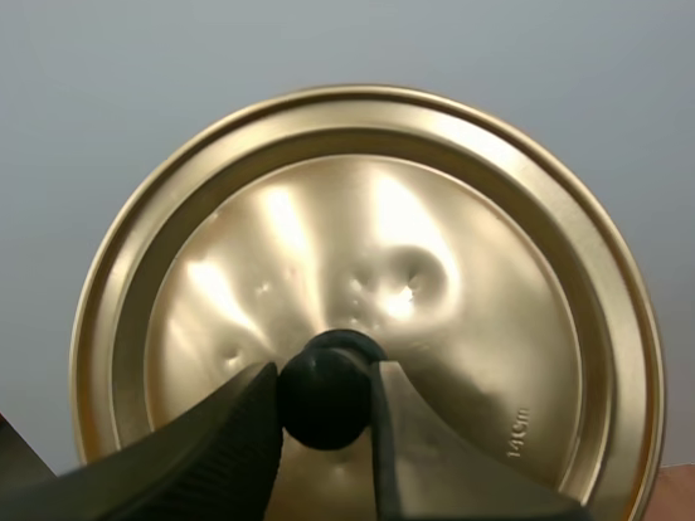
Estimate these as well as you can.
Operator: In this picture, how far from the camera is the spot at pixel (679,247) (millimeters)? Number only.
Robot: 394
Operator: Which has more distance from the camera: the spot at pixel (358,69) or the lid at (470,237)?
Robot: spot at pixel (358,69)
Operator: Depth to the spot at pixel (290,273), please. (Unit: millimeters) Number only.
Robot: 167
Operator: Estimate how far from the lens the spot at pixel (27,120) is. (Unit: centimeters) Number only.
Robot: 35.6
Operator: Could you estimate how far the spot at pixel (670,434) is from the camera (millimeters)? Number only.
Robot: 498
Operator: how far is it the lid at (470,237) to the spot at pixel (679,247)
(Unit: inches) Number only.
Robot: 13.2
